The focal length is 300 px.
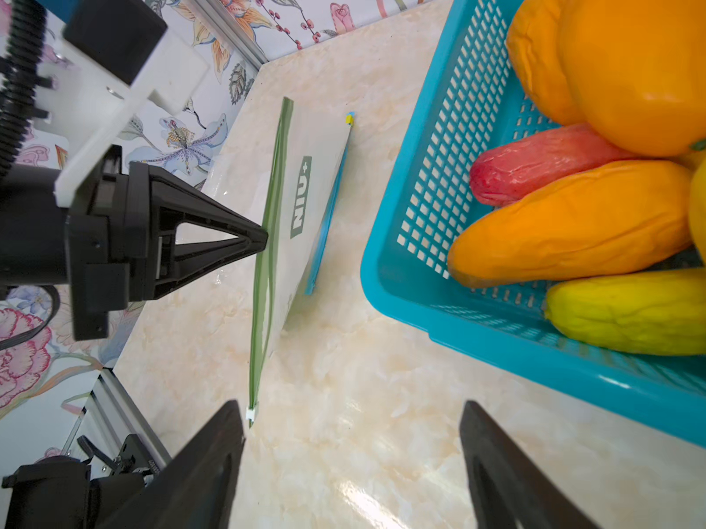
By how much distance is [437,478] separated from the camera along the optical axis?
23.5 cm

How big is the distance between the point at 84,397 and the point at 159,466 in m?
0.327

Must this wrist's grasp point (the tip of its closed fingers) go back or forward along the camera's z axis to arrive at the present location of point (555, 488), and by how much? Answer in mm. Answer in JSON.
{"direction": "back", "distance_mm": 33}

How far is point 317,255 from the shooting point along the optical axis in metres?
0.377

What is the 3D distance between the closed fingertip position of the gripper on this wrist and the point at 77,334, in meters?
0.139

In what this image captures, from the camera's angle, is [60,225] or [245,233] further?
[245,233]

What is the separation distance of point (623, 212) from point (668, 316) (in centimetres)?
5.8

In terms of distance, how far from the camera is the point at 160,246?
165 millimetres

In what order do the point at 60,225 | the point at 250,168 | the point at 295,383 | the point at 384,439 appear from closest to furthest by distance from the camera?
the point at 60,225
the point at 384,439
the point at 295,383
the point at 250,168

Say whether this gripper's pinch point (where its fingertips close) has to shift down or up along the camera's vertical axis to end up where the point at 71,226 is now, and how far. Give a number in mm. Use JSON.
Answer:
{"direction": "up", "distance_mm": 62}

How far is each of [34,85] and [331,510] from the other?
332 millimetres

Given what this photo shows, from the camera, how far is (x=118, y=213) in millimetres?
133

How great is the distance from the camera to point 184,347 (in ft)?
1.564

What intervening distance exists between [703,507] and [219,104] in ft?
2.863

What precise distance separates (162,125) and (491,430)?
0.761 m

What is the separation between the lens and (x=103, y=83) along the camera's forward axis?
0.121 meters

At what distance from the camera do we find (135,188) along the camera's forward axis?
15.1 centimetres

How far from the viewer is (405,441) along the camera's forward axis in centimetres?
25.6

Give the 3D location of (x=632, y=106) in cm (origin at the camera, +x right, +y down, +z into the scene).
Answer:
(15.4, -8.1, 15.8)

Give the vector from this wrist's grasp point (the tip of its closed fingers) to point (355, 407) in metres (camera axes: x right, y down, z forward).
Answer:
(0.001, 0.081, 0.192)

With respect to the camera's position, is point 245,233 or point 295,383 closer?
point 245,233

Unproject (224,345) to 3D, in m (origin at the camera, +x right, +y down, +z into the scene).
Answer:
(-0.180, 0.106, 0.423)

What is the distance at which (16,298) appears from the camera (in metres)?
0.504

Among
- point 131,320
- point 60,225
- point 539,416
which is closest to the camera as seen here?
point 60,225

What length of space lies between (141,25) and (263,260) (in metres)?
0.137

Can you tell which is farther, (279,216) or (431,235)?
(431,235)

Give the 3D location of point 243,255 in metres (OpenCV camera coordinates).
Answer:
(-0.078, -0.007, 0.213)
